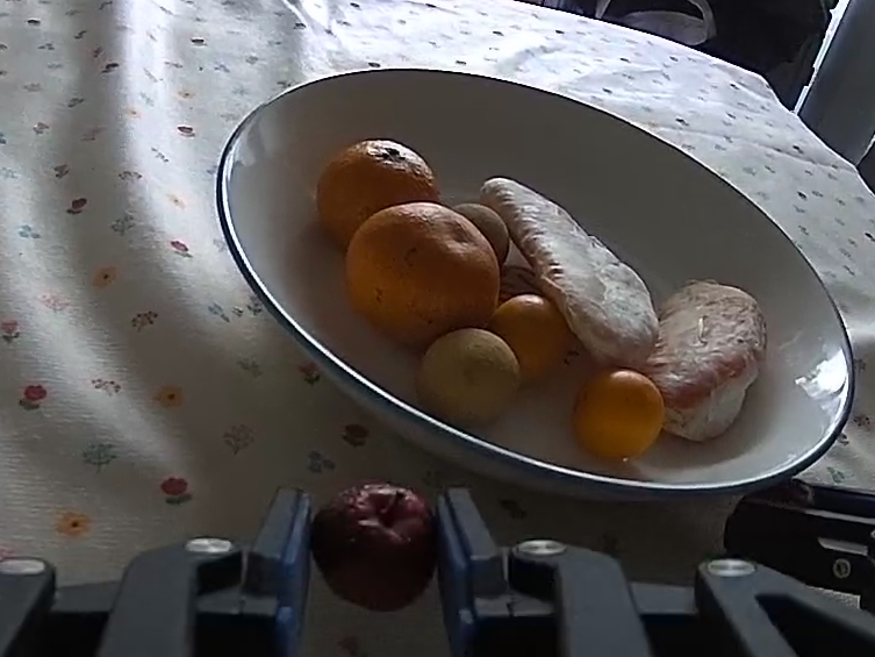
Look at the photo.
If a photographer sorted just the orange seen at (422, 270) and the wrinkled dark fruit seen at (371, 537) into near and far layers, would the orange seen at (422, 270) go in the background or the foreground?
The background.
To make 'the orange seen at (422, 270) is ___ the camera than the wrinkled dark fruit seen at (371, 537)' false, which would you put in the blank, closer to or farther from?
Closer to.
